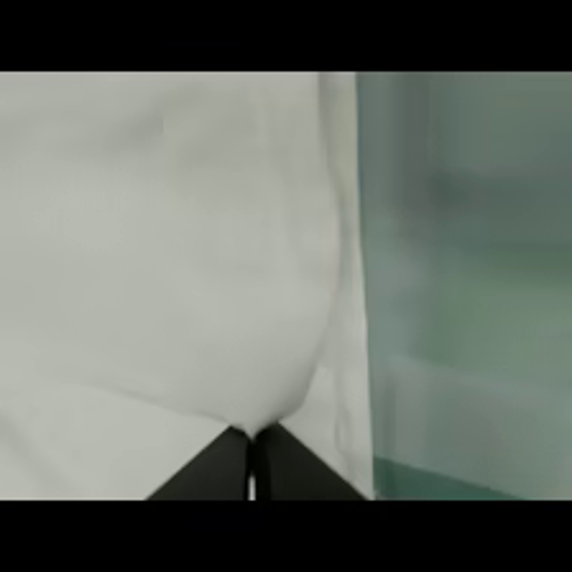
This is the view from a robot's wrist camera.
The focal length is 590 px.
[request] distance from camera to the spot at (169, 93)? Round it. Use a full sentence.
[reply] The estimated depth of the spot at (169, 93) from the camera is 8 inches.
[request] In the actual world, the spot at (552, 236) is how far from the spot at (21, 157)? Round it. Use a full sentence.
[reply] The 3D distance between the spot at (552, 236) and the spot at (21, 157) comes to 8 inches.
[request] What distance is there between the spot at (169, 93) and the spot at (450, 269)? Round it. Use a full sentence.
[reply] In the real scene, the spot at (169, 93) and the spot at (450, 269) are separated by 4 inches, point to point.
